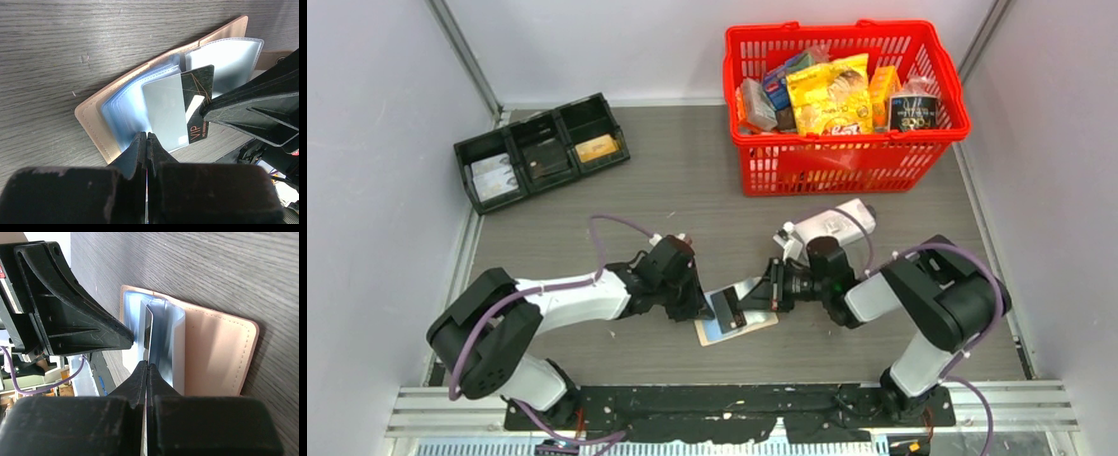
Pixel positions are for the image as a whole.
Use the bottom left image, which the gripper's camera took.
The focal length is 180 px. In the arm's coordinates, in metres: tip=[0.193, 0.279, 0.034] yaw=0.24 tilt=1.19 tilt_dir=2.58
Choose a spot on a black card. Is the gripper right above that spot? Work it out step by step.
Black card: pixel (146, 332)
Spot straight below the gripper: (166, 363)
Gap right in the picture ≈ -0.011 m
Gap up in the picture ≈ 0.025 m
Picture right, in the arm's axes = (cos(yaw), sin(yaw)) = (cos(0.24), sin(0.24)) = (0.971, 0.238)
Picture up, in the arm's axes = (-sin(yaw), cos(yaw)) = (-0.238, 0.971)
Move = gap right · picture right + gap up · picture up = -0.011 · (0.971, 0.238) + 0.025 · (-0.238, 0.971) = (-0.017, 0.022) m
Goal = tip + move = (0.193, 0.279) + (-0.017, 0.022) = (0.176, 0.301) m
Length of the move = √((-0.017)² + 0.022²) = 0.028 m
Lined up (within 0.02 m)? 0.028 ≥ 0.02, so no
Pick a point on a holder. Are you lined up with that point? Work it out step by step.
Holder: pixel (215, 353)
Spot straight below the gripper: (166, 363)
Gap right in the picture ≈ 0.054 m
Gap up in the picture ≈ 0.018 m
Picture right, in the arm's axes = (cos(yaw), sin(yaw)) = (cos(0.24), sin(0.24)) = (0.971, 0.238)
Picture up, in the arm's axes = (-sin(yaw), cos(yaw)) = (-0.238, 0.971)
Move = gap right · picture right + gap up · picture up = 0.054 · (0.971, 0.238) + 0.018 · (-0.238, 0.971) = (0.048, 0.030) m
Goal = tip + move = (0.193, 0.279) + (0.048, 0.030) = (0.241, 0.309) m
Length of the move = √(0.048² + 0.030²) = 0.057 m
Lined up (within 0.02 m)? 0.057 ≥ 0.02, so no
